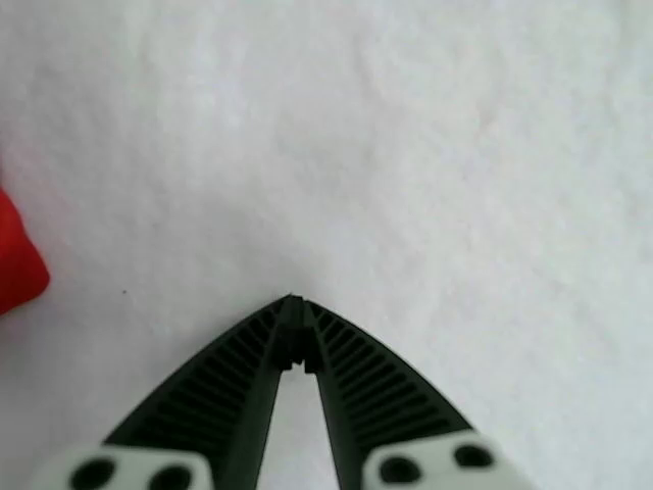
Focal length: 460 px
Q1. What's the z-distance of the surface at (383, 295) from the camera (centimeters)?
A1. approx. 12.6 centimeters

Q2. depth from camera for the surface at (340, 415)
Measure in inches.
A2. approx. 3.4 inches

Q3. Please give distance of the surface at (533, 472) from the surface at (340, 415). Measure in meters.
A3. approx. 0.080 meters

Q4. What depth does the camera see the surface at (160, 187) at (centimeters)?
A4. approx. 12.5 centimeters

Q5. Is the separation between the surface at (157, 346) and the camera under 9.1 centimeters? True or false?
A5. false

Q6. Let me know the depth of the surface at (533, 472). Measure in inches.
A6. approx. 5.2 inches

